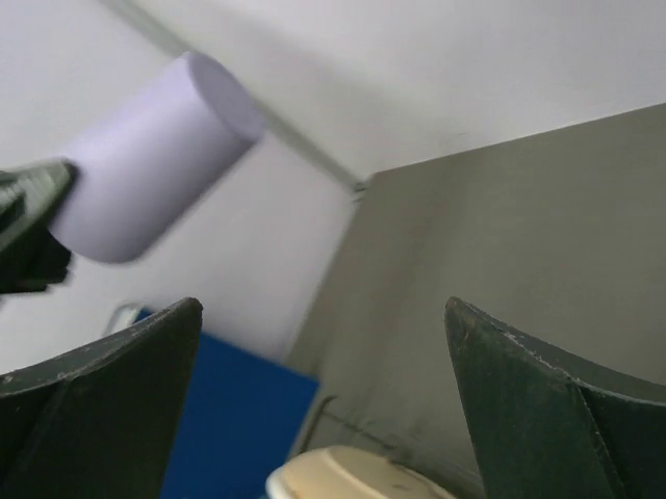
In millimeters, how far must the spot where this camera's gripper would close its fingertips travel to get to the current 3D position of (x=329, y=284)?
662

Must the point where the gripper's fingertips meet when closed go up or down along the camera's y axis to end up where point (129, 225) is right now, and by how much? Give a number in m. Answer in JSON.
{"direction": "up", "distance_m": 0.037}

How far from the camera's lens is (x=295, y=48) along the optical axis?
64.2cm

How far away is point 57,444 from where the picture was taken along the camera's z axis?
0.070 metres

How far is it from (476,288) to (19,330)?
0.695 m

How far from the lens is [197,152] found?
0.228 m

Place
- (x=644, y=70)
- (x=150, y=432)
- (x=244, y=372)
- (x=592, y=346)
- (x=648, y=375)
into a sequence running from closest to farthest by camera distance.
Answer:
1. (x=150, y=432)
2. (x=648, y=375)
3. (x=592, y=346)
4. (x=644, y=70)
5. (x=244, y=372)

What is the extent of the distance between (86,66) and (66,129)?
0.115 metres

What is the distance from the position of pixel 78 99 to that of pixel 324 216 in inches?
20.15

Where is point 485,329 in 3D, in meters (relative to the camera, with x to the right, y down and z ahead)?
(0.042, 0.021, 0.113)

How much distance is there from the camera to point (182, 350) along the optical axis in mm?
129

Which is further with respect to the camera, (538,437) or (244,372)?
(244,372)

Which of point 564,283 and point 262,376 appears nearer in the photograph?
point 564,283

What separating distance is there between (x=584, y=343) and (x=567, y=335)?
18 millimetres

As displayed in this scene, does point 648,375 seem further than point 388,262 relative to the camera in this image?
No

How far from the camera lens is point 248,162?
83.4 centimetres

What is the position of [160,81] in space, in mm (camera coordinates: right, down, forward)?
(-96, -96, 225)

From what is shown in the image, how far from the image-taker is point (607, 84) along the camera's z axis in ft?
1.559

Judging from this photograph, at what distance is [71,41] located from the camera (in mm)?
666

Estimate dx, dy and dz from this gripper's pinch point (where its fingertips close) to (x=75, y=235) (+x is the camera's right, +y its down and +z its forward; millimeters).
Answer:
(-151, -31, 94)

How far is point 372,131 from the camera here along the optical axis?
76.2cm

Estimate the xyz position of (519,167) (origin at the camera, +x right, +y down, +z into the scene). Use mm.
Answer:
(267, -122, 580)

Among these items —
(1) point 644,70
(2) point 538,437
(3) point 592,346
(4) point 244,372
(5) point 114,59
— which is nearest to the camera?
(2) point 538,437

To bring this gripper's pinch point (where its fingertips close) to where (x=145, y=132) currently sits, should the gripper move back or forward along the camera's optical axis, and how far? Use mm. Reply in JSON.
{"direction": "forward", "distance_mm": 73}

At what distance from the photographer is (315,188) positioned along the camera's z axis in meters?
0.920

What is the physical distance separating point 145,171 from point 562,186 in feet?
1.593

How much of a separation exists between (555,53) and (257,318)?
0.675 m
